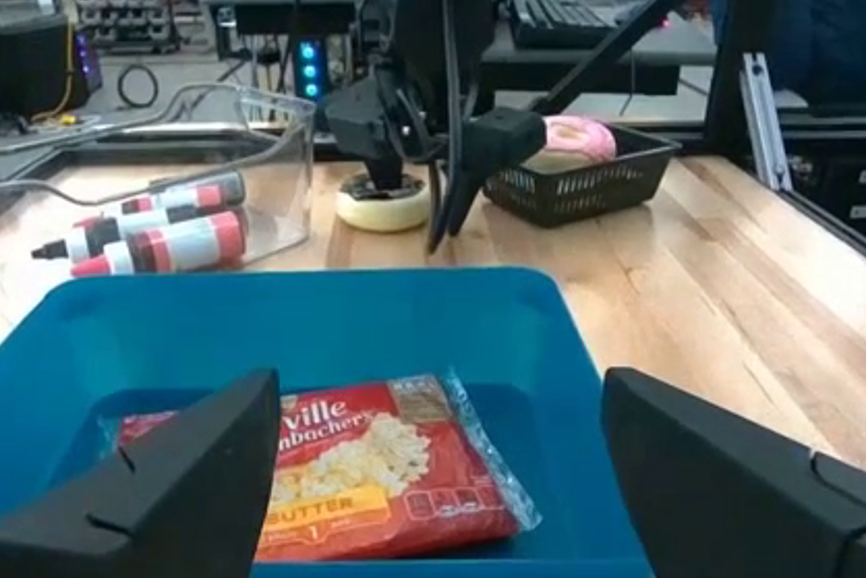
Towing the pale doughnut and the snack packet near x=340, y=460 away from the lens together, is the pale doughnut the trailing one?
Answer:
No
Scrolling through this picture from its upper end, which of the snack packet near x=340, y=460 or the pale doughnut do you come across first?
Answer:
The pale doughnut
